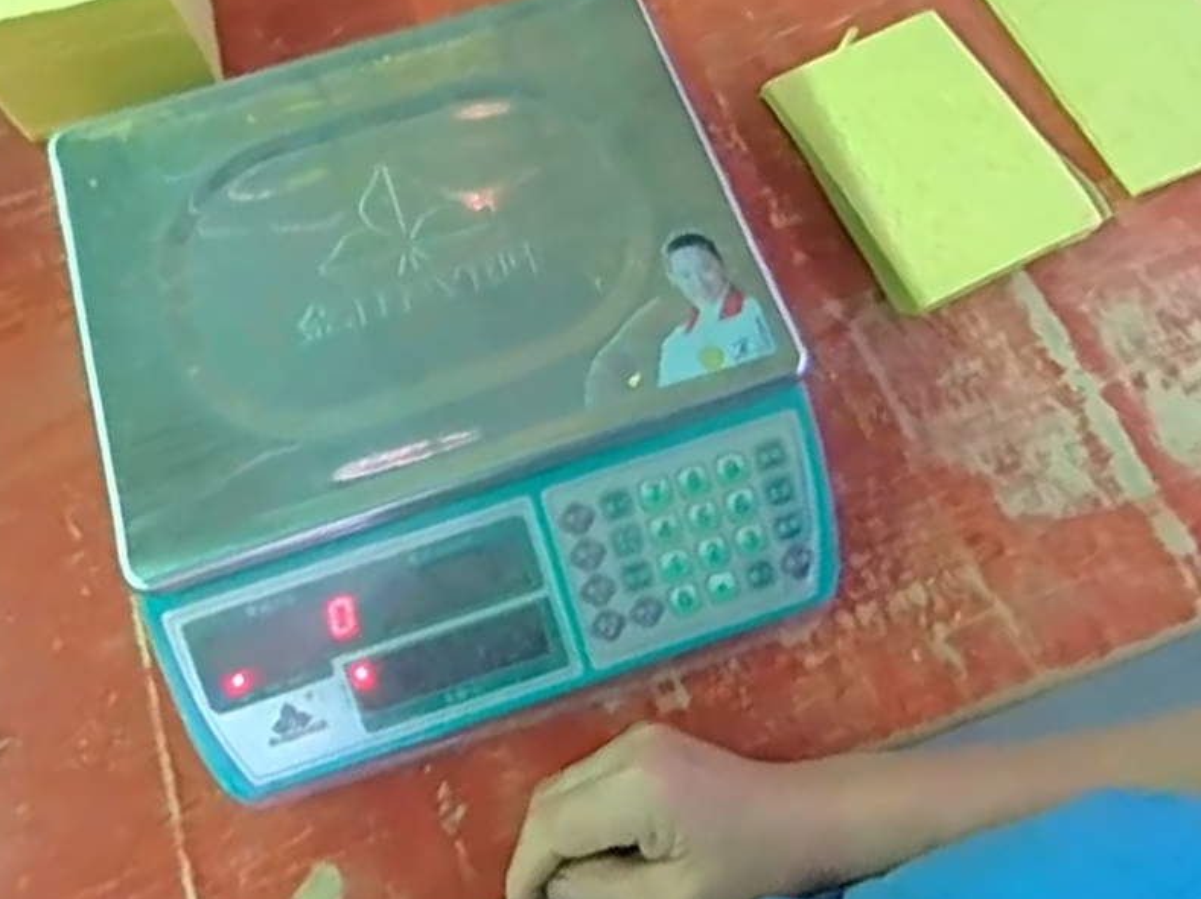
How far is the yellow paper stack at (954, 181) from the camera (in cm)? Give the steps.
Opposite edges: (849, 30), (1001, 275)
True size ≈ 16.2 cm
Apparent size = √((1001 − 849)² + (275 − 30)²) = 288 px
Focal length ≈ 1010 px
Distance from the camera = focal length × true size ÷ apparent size = 1010 × 16.2 ÷ 288 = 56.8 cm
